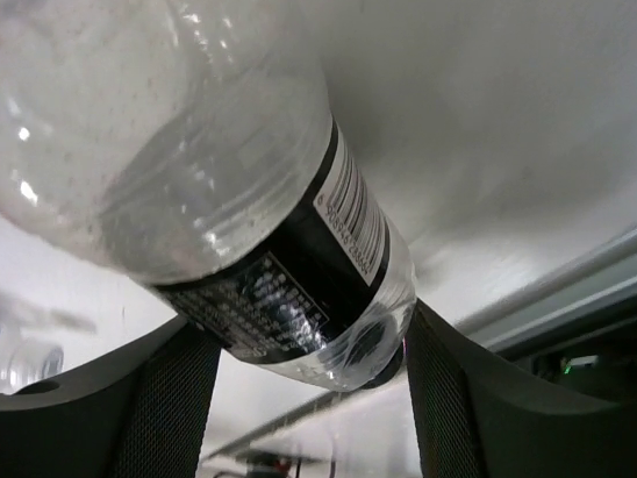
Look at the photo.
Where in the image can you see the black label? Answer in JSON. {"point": [266, 305]}
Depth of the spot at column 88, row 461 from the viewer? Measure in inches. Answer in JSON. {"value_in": 2.6}
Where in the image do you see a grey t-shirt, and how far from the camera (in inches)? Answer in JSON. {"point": null, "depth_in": null}
